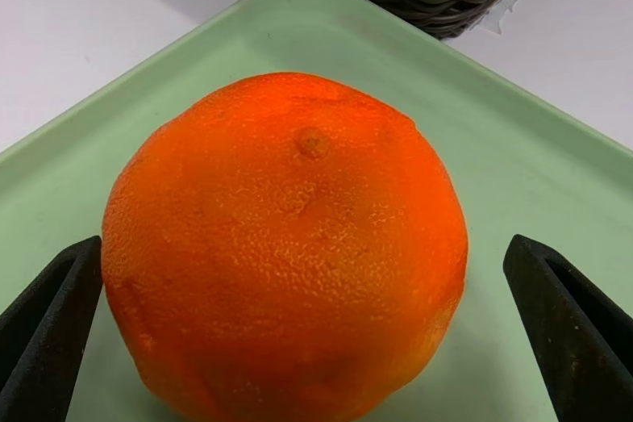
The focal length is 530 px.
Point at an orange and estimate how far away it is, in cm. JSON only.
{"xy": [287, 256], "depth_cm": 8.3}
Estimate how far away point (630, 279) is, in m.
0.16
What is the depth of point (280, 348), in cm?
8.5
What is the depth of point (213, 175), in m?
0.09
